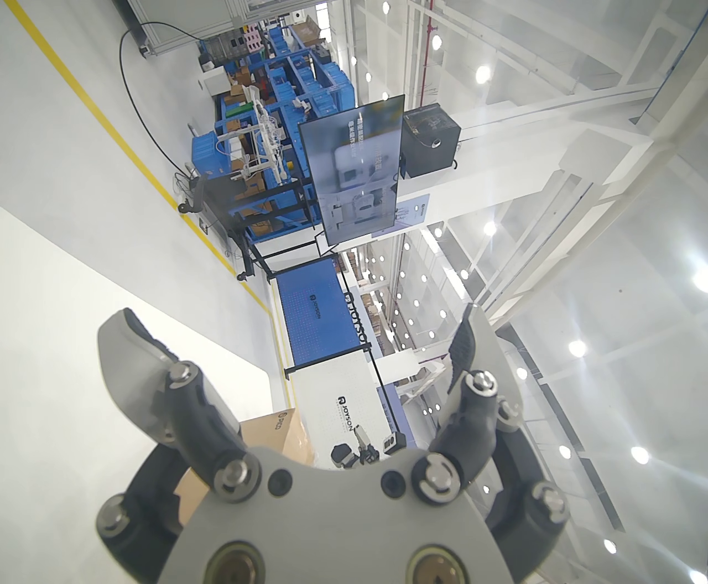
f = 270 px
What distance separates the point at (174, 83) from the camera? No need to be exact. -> 259cm from the camera.
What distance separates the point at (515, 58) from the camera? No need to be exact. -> 349cm from the camera.
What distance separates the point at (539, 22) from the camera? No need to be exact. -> 307cm from the camera.
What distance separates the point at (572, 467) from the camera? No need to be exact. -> 482cm from the camera.
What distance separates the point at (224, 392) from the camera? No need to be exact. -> 61cm from the camera.
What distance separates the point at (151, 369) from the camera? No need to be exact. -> 8cm from the camera.
